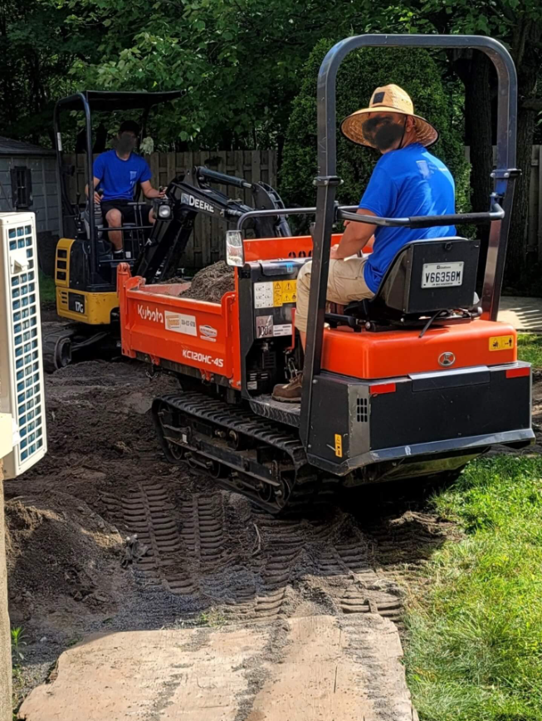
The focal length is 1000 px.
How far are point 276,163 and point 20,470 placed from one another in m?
14.7

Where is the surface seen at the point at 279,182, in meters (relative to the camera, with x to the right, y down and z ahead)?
(0.14, -3.07, 17.23)

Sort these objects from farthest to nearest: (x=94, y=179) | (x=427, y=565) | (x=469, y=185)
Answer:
(x=469, y=185)
(x=94, y=179)
(x=427, y=565)

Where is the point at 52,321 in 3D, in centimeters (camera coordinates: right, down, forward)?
(-294, -53, 1345)

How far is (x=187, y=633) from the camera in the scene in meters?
4.53

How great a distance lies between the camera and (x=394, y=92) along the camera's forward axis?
526 centimetres

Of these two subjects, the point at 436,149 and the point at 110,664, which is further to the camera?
the point at 436,149

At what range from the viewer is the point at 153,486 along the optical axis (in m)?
6.77

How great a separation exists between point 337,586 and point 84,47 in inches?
577

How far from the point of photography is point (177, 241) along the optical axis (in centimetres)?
945

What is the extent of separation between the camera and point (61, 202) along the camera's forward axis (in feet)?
36.9

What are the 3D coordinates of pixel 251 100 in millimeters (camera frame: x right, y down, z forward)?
(-284, -3708, 14227)

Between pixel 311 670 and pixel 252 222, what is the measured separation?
4.87 metres

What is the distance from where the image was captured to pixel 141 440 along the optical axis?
7.77 m

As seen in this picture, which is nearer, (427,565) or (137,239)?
(427,565)

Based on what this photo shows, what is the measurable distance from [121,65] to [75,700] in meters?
9.96

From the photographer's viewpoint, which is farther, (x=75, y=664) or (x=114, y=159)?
(x=114, y=159)

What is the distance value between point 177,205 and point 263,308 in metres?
3.45

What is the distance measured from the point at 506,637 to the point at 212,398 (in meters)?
3.37

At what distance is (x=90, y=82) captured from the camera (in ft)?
43.8

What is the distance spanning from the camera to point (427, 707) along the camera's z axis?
385 centimetres

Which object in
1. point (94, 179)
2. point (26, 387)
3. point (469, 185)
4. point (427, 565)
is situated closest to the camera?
point (26, 387)

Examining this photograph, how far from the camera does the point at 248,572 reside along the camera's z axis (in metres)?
5.33
